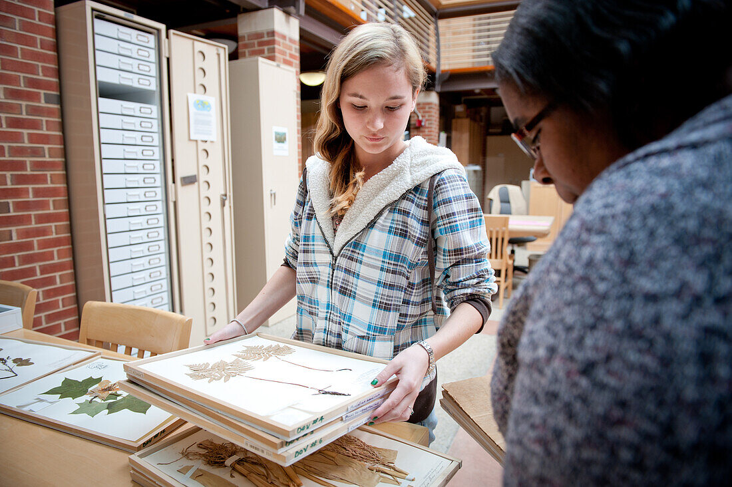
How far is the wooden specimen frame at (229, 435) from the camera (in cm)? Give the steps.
Edge pixels: (118, 385), (367, 420)
Actual span ≈ 38.0 cm
Span in the image = √((367 - 118)² + (420 - 385)²) = 251 px
Focal length ≈ 450 px
Distance = focal length · actual span / span in the image = 450 · 38.0 / 251 = 68.1 cm
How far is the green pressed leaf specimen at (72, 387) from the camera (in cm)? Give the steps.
Edge pixels: (43, 393), (101, 377)
Actual span ≈ 15.0 cm
Span in the image = √((101 - 43)² + (393 - 377)²) = 60 px
Distance = focal length · actual span / span in the image = 450 · 15.0 / 60 = 112.5 cm
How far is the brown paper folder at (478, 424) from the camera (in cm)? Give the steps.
Edge pixels: (482, 376), (501, 466)
Actual span ≈ 21.5 cm
Span in the image = √((501 - 482)² + (466 - 376)²) = 92 px
Distance = focal length · actual span / span in the image = 450 · 21.5 / 92 = 105.2 cm
